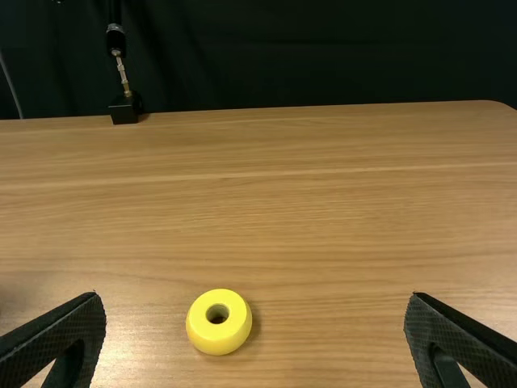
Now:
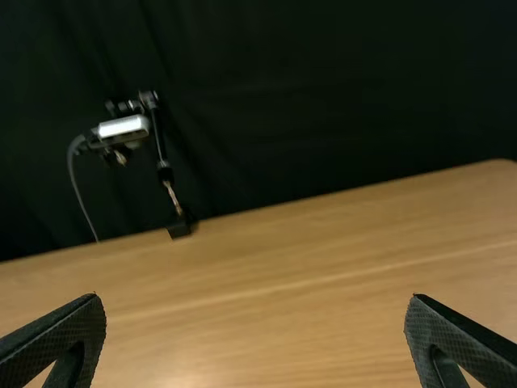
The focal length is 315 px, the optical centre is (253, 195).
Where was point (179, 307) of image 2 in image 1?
[105, 182]
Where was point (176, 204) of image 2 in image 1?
[124, 83]
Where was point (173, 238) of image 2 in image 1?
[115, 123]
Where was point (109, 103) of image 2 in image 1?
out of view
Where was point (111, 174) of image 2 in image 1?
[51, 42]
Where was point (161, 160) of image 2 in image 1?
[114, 22]
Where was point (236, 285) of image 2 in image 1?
[179, 169]
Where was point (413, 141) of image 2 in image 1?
[403, 69]
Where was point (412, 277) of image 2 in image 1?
[384, 181]
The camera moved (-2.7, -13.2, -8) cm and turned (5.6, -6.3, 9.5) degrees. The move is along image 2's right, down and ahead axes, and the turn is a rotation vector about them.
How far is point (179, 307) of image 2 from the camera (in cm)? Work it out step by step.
Same point in image 1: (105, 182)
Lens distortion: small
Without the rotation = (105, 182) rotated by (-5.6, 6.3, -9.5) degrees = (147, 233)
Disparity in y = 233 - 307 = -74 px
Pixels from centre = 233 - 195 = 38 px
Depth = (focal length * move down - pixels from centre * move ahead) / disparity = (315 * (-13.2) - 38 * (-8)) / (-74) = (-4158 - (-304)) / (-74) = -3854 / (-74) = 52.1 cm
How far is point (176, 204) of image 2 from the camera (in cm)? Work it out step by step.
Same point in image 1: (124, 83)
Lens distortion: small
Without the rotation = (124, 83) rotated by (-5.6, 6.3, -9.5) degrees = (152, 139)
Disparity in y = 139 - 204 = -65 px
Pixels from centre = 139 - 195 = -56 px
Depth = (focal length * move down - pixels from centre * move ahead) / disparity = (315 * (-13.2) - (-56) * (-8)) / (-65) = (-4158 - 448) / (-65) = -4606 / (-65) = 70.9 cm
